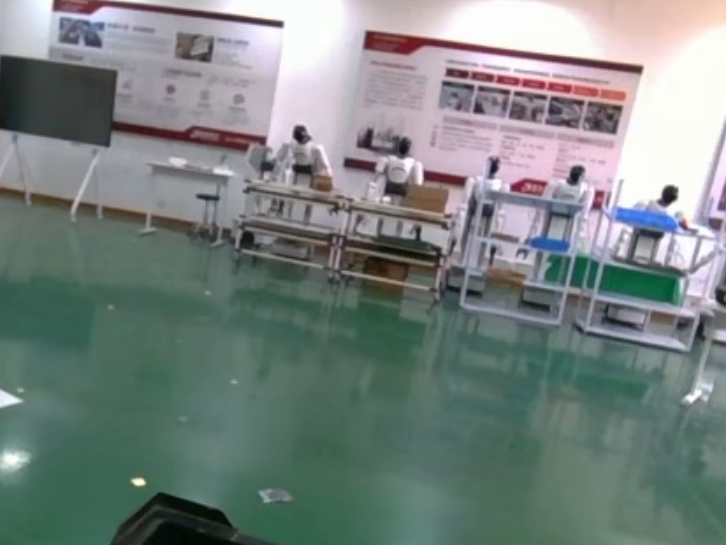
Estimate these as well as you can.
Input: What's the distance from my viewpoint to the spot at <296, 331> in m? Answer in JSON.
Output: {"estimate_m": 4.52}
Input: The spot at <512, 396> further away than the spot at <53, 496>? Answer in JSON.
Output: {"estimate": true}
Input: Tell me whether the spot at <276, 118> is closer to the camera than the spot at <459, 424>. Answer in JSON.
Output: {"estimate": false}
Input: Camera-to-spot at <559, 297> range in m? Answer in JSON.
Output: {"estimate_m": 6.42}
